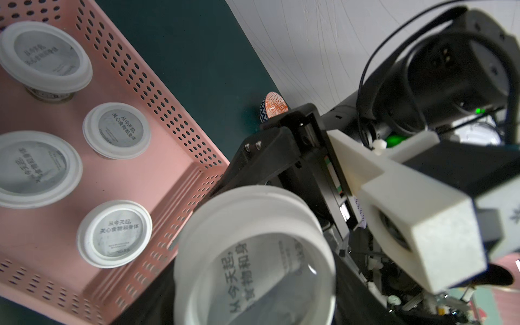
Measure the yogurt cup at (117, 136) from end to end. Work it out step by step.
True size ≈ 6.8 cm
Edges: (117, 102), (117, 159)
Apparent size = 159 - 102 = 57 px
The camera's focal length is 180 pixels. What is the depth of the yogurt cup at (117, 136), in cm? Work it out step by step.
Depth = focal length · true size / apparent size = 180 · 6.8 / 57 = 21.5 cm
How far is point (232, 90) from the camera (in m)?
0.50
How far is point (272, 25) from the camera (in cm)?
58.3
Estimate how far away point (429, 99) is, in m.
0.13
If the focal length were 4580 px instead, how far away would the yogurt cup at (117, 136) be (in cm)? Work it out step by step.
Depth = focal length · true size / apparent size = 4580 · 6.8 / 57 = 546.4 cm
